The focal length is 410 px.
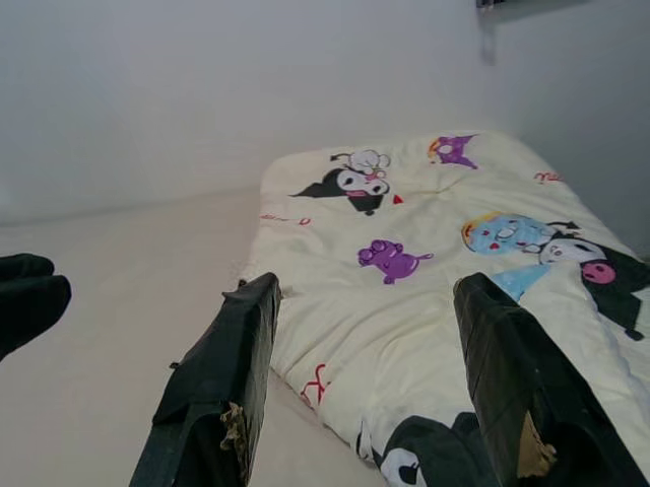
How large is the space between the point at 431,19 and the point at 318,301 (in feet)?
2.203

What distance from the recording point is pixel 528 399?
66 millimetres

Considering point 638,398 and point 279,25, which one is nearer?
point 638,398

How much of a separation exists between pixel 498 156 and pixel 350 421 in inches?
25.88

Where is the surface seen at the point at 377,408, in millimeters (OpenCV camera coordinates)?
(54, 173, 420)

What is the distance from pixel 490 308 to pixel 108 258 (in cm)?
96.4

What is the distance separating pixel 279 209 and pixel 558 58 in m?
0.685

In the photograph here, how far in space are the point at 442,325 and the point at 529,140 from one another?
2.339 ft

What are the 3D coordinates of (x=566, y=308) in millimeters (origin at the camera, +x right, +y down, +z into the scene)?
(242, 70, 409)

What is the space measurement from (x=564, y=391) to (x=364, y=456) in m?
0.403

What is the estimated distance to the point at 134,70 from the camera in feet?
3.034

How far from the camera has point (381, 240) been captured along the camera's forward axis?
699 mm

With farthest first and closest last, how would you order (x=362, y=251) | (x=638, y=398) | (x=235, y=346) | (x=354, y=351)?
(x=362, y=251)
(x=354, y=351)
(x=638, y=398)
(x=235, y=346)

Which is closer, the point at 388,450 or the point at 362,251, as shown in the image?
the point at 388,450

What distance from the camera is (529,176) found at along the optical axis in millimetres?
803

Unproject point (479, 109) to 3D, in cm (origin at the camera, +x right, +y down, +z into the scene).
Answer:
(35.9, -30.2, 94.6)

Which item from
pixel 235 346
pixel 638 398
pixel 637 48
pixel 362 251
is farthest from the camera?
pixel 637 48

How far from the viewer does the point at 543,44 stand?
0.872 metres

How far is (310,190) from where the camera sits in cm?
87.8

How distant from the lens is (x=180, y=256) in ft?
2.802

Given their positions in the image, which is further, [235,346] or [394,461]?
[394,461]

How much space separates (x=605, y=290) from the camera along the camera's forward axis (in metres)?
0.529

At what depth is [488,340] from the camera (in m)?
0.083
